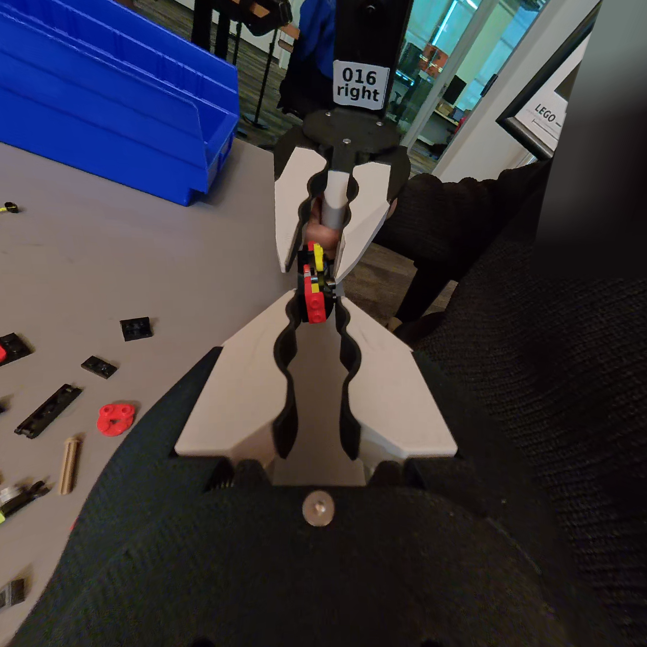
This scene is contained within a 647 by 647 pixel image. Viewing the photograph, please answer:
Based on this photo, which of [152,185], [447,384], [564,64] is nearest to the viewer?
[447,384]

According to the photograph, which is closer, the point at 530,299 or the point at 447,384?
the point at 447,384

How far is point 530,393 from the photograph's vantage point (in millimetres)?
181

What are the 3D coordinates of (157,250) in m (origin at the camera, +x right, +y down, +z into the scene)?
(-0.149, -0.066, 0.244)

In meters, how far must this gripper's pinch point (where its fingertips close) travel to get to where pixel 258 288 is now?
0.132

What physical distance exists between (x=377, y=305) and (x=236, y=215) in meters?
1.286

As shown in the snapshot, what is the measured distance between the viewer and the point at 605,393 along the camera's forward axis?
0.483 ft

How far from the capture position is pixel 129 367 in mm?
174

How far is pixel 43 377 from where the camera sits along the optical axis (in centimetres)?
15.3

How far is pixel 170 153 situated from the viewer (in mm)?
252

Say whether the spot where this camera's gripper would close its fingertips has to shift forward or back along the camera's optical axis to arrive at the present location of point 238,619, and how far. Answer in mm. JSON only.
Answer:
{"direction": "back", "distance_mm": 114}

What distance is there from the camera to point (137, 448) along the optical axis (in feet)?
0.209

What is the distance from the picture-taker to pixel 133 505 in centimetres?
5.4

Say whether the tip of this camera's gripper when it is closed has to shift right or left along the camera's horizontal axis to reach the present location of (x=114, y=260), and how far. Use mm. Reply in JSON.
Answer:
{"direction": "left", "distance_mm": 168}

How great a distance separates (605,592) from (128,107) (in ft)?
1.422

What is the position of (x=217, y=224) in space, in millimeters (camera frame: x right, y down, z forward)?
(-118, -110, 302)

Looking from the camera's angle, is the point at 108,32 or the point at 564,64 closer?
the point at 108,32

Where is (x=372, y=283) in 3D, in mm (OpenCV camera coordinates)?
(300, -248, 1670)

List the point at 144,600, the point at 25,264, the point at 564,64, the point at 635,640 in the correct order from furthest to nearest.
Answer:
the point at 564,64, the point at 25,264, the point at 635,640, the point at 144,600

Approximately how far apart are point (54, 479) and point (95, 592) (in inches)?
5.27

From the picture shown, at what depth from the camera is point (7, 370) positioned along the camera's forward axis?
0.148 metres

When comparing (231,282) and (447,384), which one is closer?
(447,384)

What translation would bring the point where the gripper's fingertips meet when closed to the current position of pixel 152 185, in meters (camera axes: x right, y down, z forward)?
(-0.174, -0.127, 0.125)

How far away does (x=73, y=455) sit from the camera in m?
0.134

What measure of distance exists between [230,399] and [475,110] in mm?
3206

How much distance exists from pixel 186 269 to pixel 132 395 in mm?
122

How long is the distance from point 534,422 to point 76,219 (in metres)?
0.377
